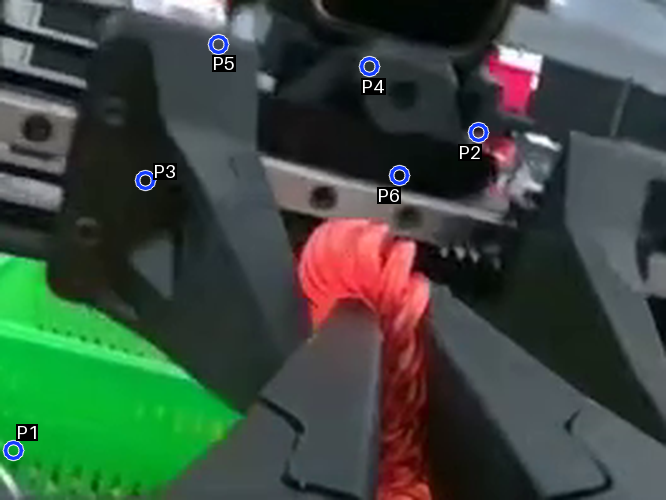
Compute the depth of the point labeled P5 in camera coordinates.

147 mm

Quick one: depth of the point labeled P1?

291 mm

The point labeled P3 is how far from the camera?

152 mm

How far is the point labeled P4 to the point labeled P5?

48 mm

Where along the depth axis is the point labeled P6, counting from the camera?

187 mm

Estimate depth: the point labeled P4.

185 mm

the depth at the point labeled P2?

197 mm

